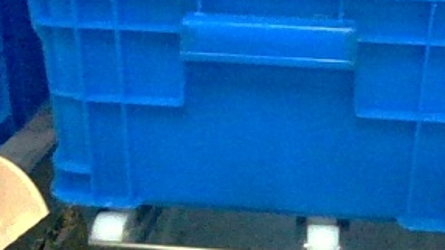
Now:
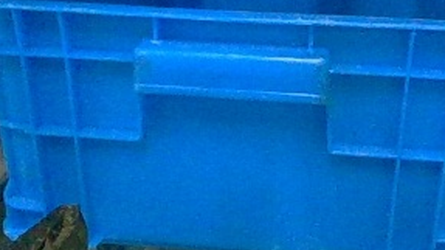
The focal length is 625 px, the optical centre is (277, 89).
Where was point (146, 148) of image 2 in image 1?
[188, 113]
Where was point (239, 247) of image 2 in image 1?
[271, 206]
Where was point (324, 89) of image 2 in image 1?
[353, 56]
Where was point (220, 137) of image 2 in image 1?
[256, 102]
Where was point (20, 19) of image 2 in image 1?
out of view
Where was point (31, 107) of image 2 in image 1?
[83, 76]
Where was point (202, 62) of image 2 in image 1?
[243, 32]
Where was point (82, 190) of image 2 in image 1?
[128, 153]
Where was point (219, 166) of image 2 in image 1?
[254, 130]
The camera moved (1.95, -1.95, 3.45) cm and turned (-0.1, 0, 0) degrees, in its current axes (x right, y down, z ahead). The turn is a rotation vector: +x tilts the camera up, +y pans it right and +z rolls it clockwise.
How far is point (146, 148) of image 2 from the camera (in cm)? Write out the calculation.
In image 1: (188, 113)
Lens distortion: small
With the camera's turn undone = (188, 113) rotated by (0.1, 0, 0) degrees = (188, 112)
Shift in x = 188 - 146 = 42 px
Pixels from centre = 188 - 277 = -89 px
Depth = (focal length * move right - pixels from centre * move ahead) / shift = (625 * 1.95 - (-89) * 3.45) / 42 = (1218.75 - (-307.05)) / 42 = 1525.8 / 42 = 36.3 cm
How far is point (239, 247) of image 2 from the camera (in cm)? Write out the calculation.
In image 1: (271, 206)
Lens distortion: small
With the camera's turn undone = (271, 206) rotated by (0.1, 0, 0) degrees = (271, 205)
Shift in y = 205 - 247 = -42 px
Pixels from centre = 205 - 89 = 116 px
Depth = (focal length * move down - pixels from centre * move ahead) / shift = (625 * (-1.95) - 116 * 3.45) / (-42) = (-1218.75 - 400.2) / (-42) = -1618.95 / (-42) = 38.5 cm
